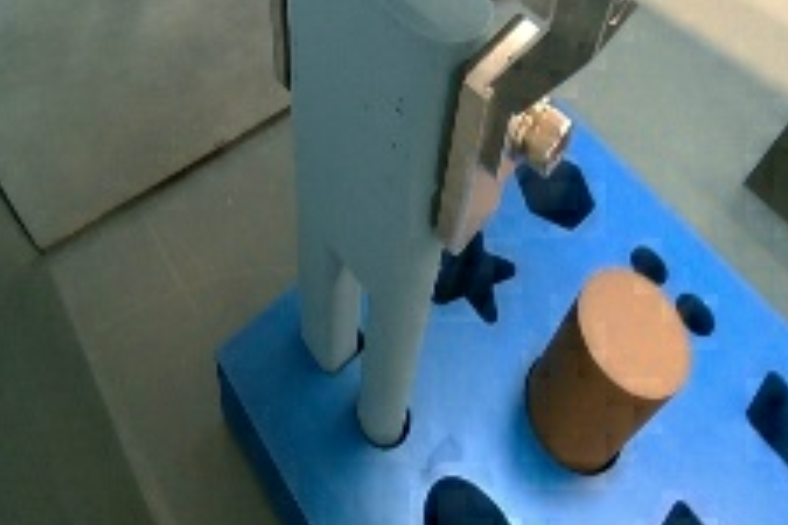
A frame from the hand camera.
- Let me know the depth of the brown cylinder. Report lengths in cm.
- 18.8 centimeters
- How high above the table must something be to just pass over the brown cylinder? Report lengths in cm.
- 10.1 centimeters
